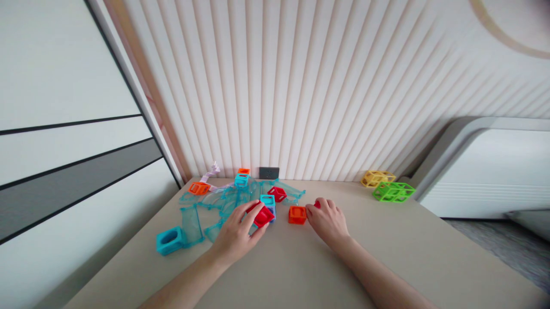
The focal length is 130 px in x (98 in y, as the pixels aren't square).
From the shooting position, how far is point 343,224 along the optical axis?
34.0cm

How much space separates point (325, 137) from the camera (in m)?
0.497

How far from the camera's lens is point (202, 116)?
1.487 ft

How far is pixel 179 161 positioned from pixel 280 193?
47.1 cm

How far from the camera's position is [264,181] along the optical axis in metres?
0.578

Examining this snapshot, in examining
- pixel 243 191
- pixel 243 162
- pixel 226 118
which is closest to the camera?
pixel 226 118

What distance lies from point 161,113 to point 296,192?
61.5cm

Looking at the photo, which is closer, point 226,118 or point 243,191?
point 226,118

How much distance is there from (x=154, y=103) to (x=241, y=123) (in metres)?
0.287

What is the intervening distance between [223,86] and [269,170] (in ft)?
1.448

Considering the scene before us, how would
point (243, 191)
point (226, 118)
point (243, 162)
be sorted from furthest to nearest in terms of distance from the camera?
point (243, 162), point (243, 191), point (226, 118)

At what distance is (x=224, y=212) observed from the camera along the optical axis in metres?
0.413

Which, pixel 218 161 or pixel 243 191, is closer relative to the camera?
pixel 243 191

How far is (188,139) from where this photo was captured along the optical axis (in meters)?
0.514

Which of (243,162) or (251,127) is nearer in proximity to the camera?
(251,127)

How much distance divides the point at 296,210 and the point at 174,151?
55.2cm

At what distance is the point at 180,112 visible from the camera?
0.448m

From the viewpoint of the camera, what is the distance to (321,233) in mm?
330

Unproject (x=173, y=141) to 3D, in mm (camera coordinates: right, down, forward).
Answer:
(-383, -47, 523)

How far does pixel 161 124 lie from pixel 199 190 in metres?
0.345

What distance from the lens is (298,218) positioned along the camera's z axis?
39.4cm

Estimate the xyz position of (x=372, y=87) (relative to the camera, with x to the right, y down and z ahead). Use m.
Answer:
(0.296, -0.243, 0.389)

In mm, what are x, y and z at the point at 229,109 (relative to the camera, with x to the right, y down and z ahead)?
(-135, -178, 436)
